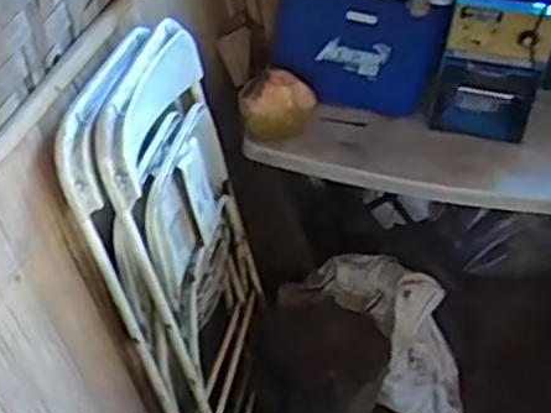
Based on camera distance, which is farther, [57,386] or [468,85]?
[468,85]

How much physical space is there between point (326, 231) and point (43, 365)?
926 mm

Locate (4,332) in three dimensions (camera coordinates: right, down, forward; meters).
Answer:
(-0.385, 0.179, 1.063)

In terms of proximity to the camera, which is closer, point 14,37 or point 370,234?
point 14,37

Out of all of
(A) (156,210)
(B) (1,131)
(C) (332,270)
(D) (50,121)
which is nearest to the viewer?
(B) (1,131)

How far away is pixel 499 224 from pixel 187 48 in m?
1.16

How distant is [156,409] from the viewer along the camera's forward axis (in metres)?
1.48

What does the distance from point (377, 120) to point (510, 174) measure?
0.32 meters

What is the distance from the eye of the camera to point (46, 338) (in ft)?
3.85

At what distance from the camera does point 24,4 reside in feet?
3.70

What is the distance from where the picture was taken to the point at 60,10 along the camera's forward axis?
1237 mm

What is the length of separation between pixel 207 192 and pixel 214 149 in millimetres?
142

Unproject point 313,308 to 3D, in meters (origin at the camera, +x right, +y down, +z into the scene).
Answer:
(0.090, 0.245, 1.864)

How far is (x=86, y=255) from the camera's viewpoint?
4.145ft

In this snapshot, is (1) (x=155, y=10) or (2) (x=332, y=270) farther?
(2) (x=332, y=270)

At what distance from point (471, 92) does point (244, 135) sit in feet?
1.68

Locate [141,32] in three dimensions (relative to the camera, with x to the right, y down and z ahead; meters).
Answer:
(-0.245, -0.318, 1.385)

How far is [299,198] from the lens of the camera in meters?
1.82

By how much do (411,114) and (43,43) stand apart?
901 mm

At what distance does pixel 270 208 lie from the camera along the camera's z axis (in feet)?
5.94

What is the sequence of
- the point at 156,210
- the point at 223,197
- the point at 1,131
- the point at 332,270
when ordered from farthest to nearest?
1. the point at 332,270
2. the point at 223,197
3. the point at 156,210
4. the point at 1,131

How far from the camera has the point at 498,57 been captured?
5.497ft

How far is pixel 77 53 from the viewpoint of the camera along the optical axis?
1272 mm
